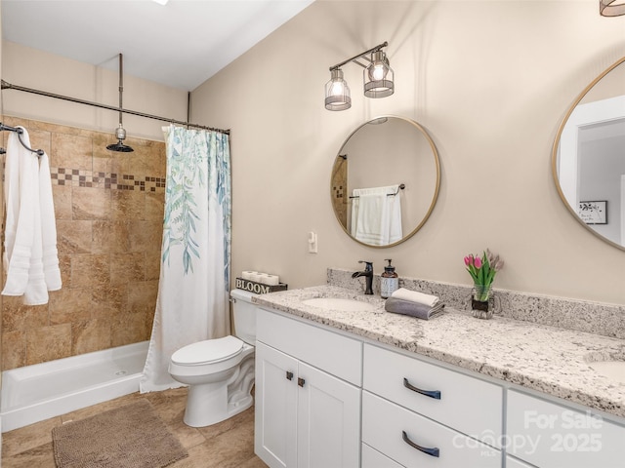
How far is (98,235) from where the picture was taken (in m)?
2.93

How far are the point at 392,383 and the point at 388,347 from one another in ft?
0.36

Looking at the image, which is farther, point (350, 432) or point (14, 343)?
point (14, 343)

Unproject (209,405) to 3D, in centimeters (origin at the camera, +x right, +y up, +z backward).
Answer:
(-65, -108, -207)

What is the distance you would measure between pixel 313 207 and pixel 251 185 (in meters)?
0.76

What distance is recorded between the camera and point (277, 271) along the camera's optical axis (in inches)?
95.9

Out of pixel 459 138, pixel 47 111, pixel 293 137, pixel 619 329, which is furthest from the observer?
pixel 47 111

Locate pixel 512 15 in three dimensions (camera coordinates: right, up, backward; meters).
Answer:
(0.80, 0.88, -1.32)

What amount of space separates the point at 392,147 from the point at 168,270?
1.87 meters

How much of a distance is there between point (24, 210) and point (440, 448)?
2.24 metres

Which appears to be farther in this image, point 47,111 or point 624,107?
point 47,111

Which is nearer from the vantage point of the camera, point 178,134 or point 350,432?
point 350,432

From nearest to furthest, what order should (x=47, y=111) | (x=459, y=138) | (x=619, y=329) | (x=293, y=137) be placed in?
(x=619, y=329) → (x=459, y=138) → (x=293, y=137) → (x=47, y=111)

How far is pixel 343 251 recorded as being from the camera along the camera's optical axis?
197 cm

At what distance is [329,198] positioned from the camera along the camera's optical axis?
2053 millimetres

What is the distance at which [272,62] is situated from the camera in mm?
2430

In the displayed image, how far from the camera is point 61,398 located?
2.16 meters

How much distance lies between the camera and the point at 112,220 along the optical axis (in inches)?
118

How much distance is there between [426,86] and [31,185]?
2.17 m

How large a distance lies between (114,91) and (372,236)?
2.82 metres

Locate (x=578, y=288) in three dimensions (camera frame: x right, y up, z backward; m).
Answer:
(0.94, -0.19, -1.16)

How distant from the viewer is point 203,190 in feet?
8.83

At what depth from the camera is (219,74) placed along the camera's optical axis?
3.03 m
